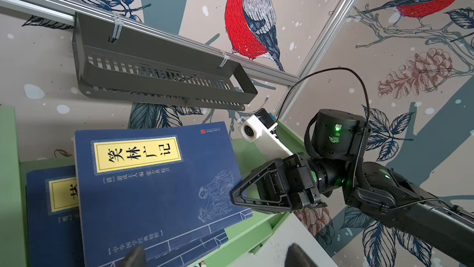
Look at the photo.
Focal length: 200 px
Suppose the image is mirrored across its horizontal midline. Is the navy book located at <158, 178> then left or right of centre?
left
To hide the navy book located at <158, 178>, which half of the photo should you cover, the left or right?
left
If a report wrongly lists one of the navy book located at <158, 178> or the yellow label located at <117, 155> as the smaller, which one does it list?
the navy book
